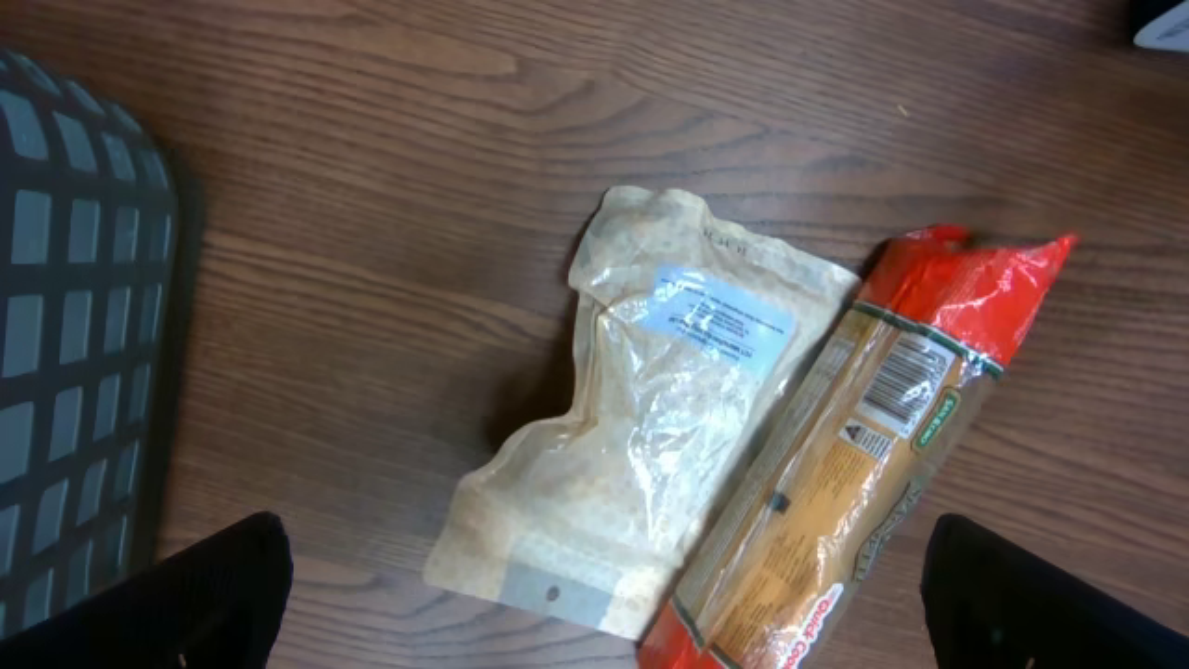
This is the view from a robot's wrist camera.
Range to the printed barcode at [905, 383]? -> ~27.1 centimetres.
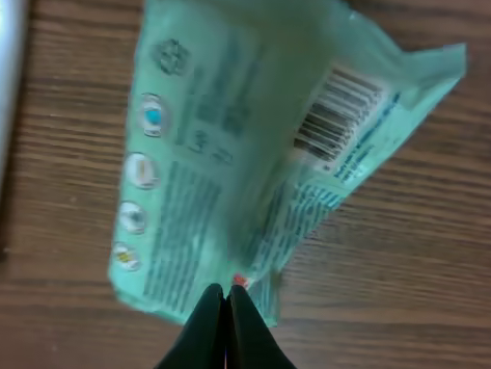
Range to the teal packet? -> ~9.8 centimetres.
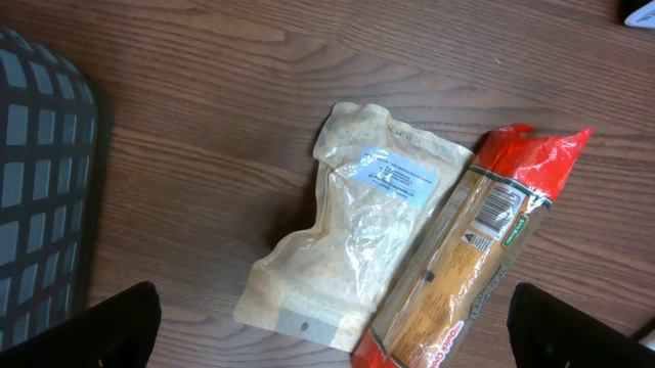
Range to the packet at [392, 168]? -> ~28.6 centimetres.
